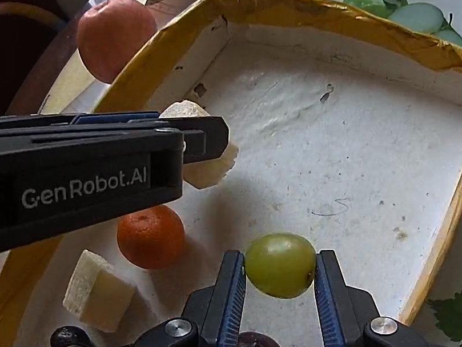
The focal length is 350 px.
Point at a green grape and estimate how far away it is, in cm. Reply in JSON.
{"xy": [278, 260], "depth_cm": 11.3}
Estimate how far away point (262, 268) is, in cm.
11.5
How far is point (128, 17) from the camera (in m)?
0.236
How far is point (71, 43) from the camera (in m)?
0.421
